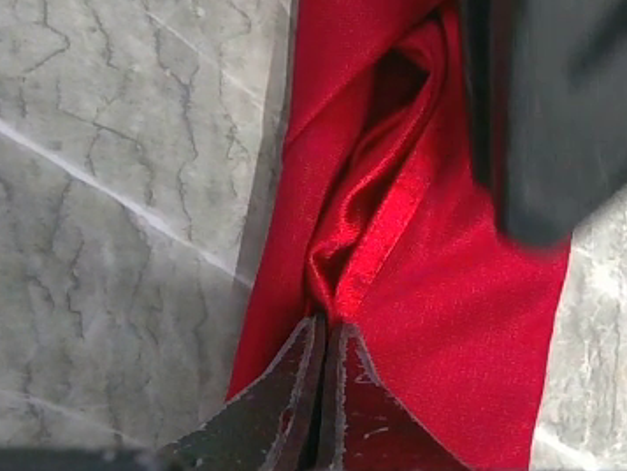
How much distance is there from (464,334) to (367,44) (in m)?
0.070

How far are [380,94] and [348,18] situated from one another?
1.7cm

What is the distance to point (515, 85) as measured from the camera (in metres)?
0.103

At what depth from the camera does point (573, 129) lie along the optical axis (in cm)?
10.8

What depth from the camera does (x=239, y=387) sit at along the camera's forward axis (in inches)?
5.67

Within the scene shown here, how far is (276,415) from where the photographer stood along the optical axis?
3.63 inches

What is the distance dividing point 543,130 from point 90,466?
9.2 cm

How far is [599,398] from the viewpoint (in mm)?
201

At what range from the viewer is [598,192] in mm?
112

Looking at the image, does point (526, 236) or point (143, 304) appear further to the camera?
point (143, 304)

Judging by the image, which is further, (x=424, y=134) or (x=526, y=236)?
(x=424, y=134)

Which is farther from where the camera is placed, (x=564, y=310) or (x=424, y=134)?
(x=564, y=310)

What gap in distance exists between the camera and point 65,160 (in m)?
0.133

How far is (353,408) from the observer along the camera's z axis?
0.094 m

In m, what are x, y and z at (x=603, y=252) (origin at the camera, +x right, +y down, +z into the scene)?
(0.087, 0.005, 0.202)

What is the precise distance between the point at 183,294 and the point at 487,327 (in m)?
0.072

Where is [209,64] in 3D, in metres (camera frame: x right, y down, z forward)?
(-0.021, -0.035, 0.146)

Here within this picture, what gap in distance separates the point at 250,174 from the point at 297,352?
0.045m

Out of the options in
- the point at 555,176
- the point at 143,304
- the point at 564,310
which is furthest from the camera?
the point at 564,310

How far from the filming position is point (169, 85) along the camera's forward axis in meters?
0.142

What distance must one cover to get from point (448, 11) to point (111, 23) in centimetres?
7.0

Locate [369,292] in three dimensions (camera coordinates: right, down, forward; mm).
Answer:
(13, 13, 151)

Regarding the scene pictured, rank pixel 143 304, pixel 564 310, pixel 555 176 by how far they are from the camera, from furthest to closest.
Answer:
pixel 564 310 → pixel 143 304 → pixel 555 176
